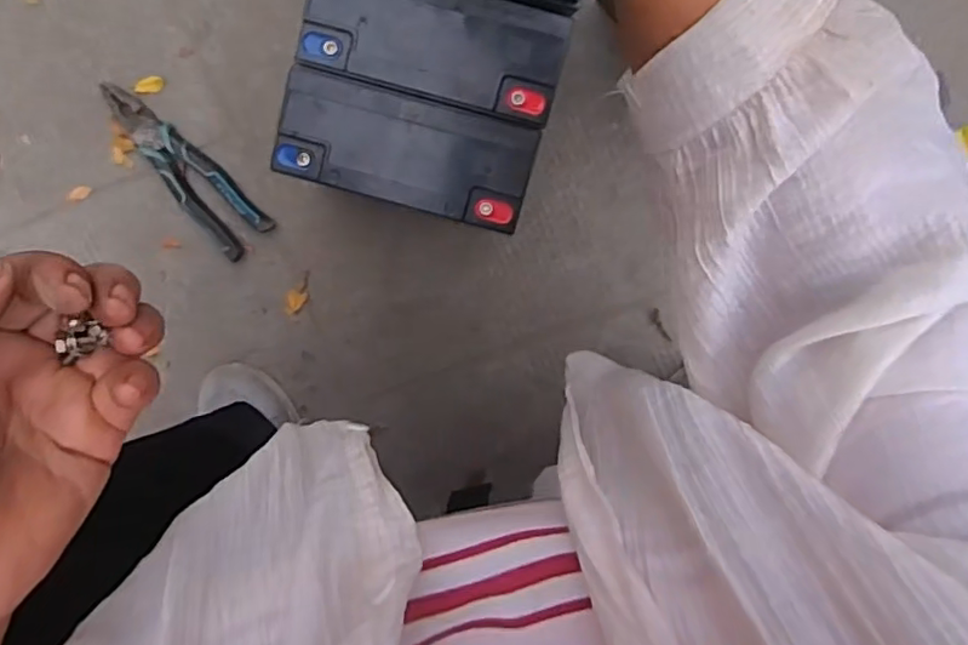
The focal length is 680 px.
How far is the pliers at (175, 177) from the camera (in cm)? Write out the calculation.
Opposite edges: (109, 82), (255, 233)
True span parallel to the image plane ≈ 19.3 cm
Span in pixels = sqrt((255 - 109)^2 + (233 - 82)^2) = 210 px
Depth = focal length * true span / span in pixels = 680 * 19.3 / 210 = 62.5 cm
